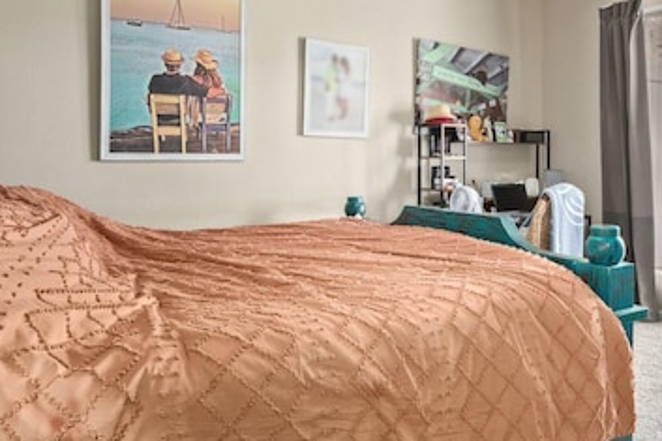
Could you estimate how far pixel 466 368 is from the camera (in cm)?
146

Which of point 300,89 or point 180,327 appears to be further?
point 300,89

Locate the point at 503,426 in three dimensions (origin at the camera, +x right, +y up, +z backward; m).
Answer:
(0.45, -0.53, -1.50)

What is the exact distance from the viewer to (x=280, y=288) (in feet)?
5.58

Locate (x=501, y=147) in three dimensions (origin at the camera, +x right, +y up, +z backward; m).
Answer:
(1.47, 0.63, -4.73)

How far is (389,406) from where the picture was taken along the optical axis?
4.34 ft

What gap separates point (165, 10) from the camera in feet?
10.9

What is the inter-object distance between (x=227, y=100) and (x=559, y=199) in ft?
6.90

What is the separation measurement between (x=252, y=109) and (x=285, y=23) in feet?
2.02

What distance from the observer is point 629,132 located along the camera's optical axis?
13.2 ft

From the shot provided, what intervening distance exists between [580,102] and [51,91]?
376cm

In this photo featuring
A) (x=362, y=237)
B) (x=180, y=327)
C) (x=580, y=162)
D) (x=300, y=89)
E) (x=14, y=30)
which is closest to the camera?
(x=180, y=327)

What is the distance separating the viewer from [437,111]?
410cm

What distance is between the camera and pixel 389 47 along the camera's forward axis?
4.10 meters

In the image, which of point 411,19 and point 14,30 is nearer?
point 14,30

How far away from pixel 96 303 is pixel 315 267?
2.76 ft

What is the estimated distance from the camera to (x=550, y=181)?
4.66 metres

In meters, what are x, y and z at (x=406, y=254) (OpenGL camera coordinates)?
(0.29, -0.12, -2.13)

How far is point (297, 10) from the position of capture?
373cm

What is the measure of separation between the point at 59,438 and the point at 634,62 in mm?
4239

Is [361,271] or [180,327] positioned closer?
[180,327]

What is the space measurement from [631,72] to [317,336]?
3725mm

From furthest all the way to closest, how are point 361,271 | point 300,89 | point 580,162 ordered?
point 580,162
point 300,89
point 361,271
